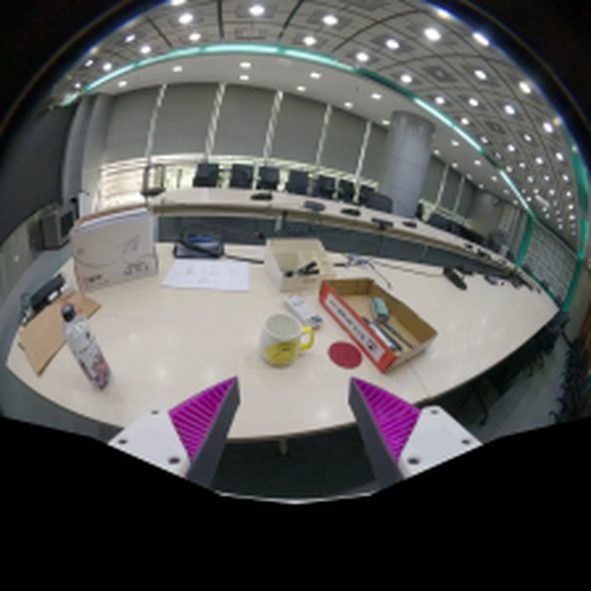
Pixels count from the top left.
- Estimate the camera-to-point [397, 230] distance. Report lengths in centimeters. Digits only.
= 230
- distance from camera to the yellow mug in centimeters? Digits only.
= 45
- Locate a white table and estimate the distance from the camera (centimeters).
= [212, 365], 46 centimeters
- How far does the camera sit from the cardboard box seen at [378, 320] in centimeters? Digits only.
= 69
